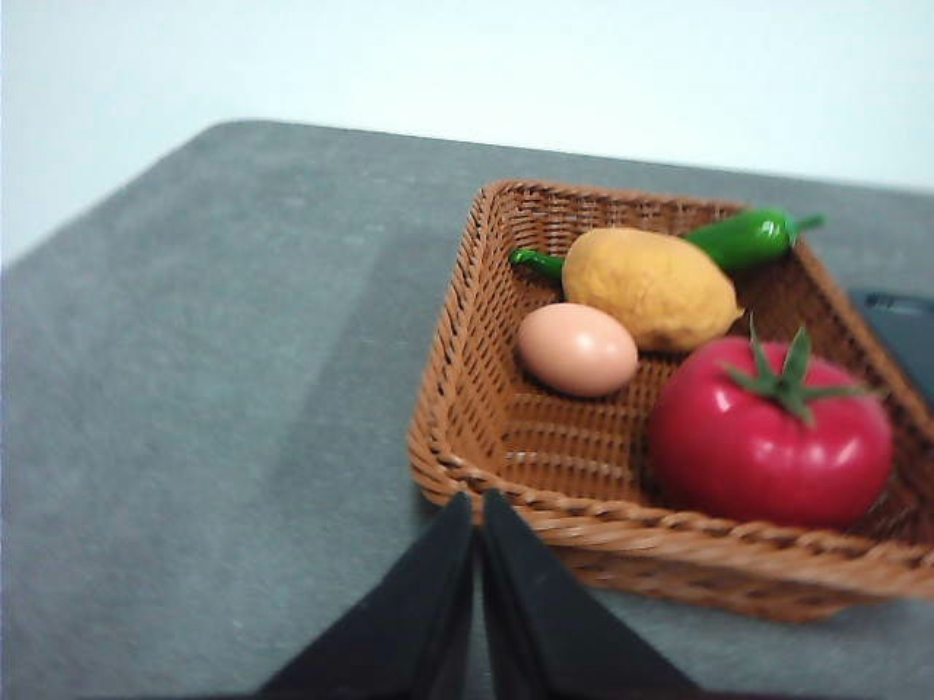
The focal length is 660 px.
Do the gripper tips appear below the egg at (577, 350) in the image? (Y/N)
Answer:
Y
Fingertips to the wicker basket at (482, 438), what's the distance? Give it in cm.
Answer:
around 15.1 cm
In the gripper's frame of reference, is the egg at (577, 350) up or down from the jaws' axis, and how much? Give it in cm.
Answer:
down 3.6 cm
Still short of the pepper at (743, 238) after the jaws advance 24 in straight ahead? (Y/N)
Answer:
N
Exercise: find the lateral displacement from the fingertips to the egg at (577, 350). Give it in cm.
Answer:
right 4.5 cm
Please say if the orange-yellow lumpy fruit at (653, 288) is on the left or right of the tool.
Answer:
right
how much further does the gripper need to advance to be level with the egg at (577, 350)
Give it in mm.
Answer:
around 181 mm
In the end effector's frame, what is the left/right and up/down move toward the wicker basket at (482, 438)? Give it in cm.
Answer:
right 0.1 cm / down 5.9 cm
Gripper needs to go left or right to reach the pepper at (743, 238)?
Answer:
right
